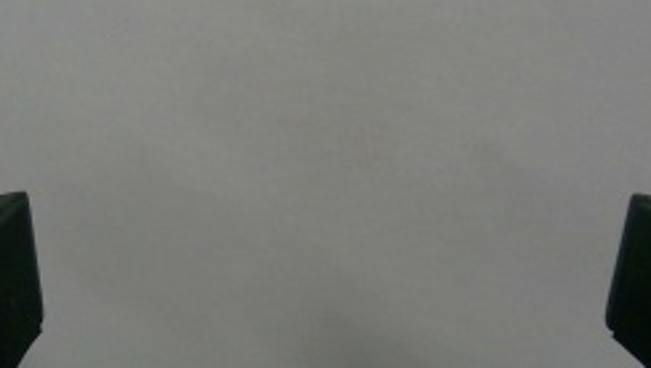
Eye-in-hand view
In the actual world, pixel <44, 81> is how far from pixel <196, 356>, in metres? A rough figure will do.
My estimate is 0.10 m.

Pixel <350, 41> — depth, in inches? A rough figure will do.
Maybe 8 in.

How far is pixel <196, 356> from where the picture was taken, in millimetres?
152 mm or so.

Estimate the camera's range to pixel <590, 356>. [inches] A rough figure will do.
Estimated at 6 in.

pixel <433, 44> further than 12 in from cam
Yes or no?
no

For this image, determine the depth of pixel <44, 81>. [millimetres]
It's 181 mm away.

